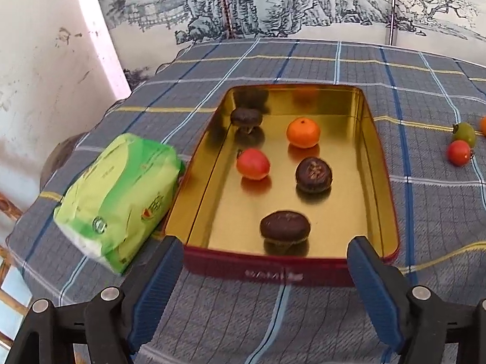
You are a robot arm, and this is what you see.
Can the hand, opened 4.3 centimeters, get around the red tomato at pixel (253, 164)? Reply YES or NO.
YES.
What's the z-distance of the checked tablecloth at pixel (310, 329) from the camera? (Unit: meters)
It's about 0.164 meters away.
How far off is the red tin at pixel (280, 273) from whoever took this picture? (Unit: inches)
Somewhere near 7.2 inches.
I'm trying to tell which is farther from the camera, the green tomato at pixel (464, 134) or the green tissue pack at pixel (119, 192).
The green tomato, it's more distant.
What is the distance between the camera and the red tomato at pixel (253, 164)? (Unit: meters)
Its depth is about 0.266 meters.
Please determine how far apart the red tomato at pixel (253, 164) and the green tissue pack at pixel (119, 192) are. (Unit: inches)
Around 5.3 inches, point to point.
